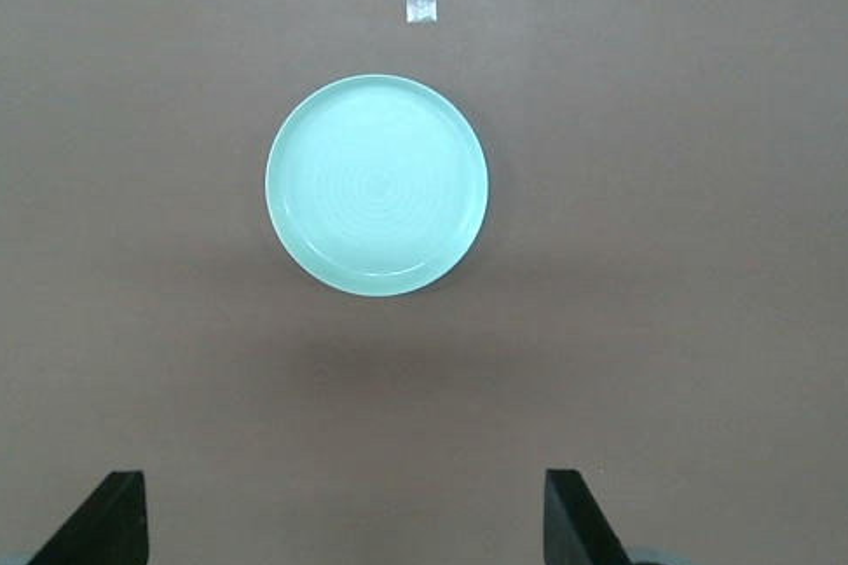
Q1. Quick one: is the green plate @ 377,175 under 30 centimeters wide? Write 1 for yes and 0 for no.
A1. 1

